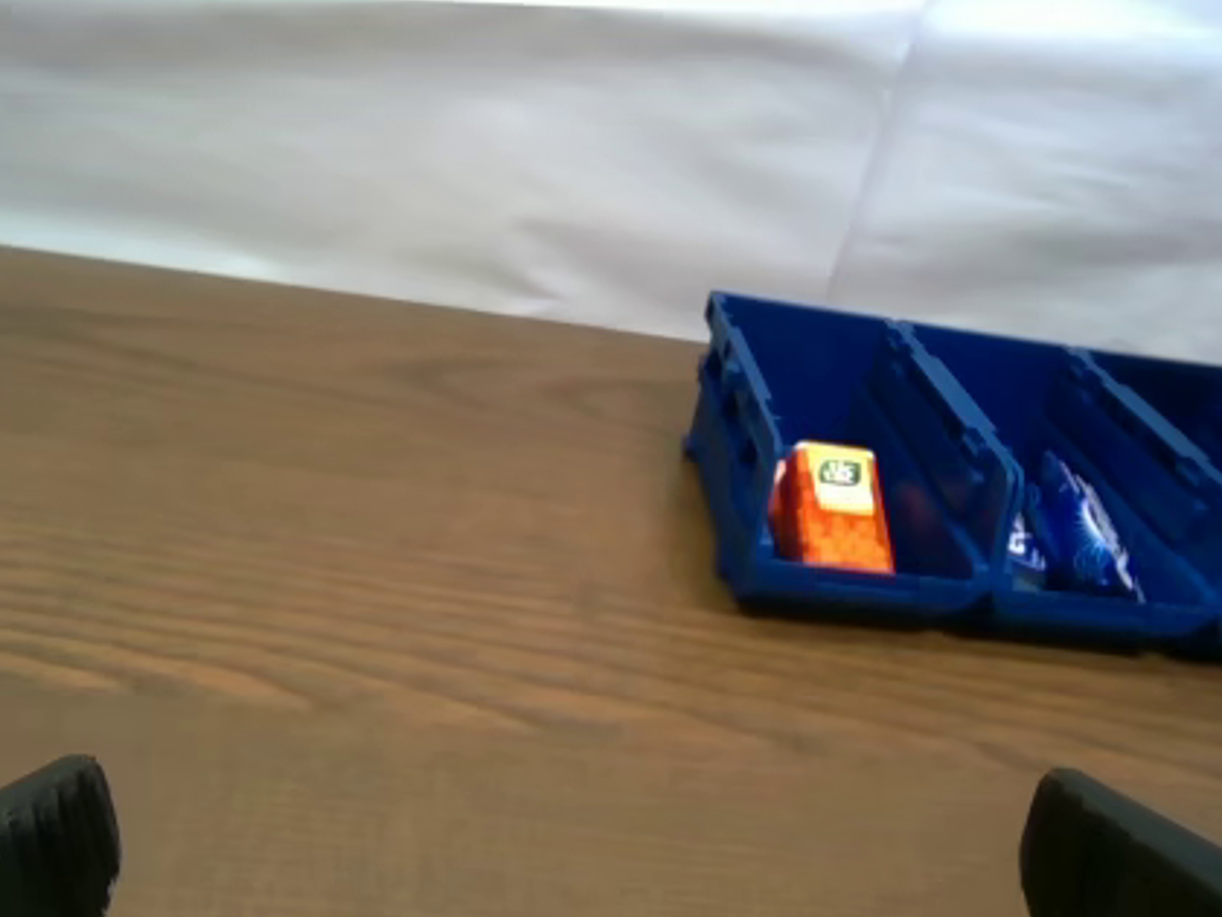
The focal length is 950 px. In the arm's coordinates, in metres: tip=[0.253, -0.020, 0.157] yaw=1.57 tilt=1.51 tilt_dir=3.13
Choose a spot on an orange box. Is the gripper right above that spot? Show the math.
Orange box: at (824, 499)
Where the gripper would land: below the picture
Error right in the picture ≈ 0.117 m
Error up in the picture ≈ 0.274 m
Picture right, in the arm's axes = (cos(yaw), sin(yaw)) = (cos(1.57), sin(1.57)) = (0.001, 1.000)
Picture up, in the arm's axes = (-sin(yaw), cos(yaw)) = (-1.000, 0.001)
Move = error right × picture right + error up × picture up = 0.117 × (0.001, 1.000) + 0.274 × (-1.000, 0.001) = (-0.274, 0.117) m
Target = tip + move = (0.253, -0.020) + (-0.274, 0.117) = (-0.021, 0.097) m
Distance to move = √((-0.274)² + 0.117²) = 0.298 m
Lined up (within 0.02 m)? 0.298 ≥ 0.02, so no
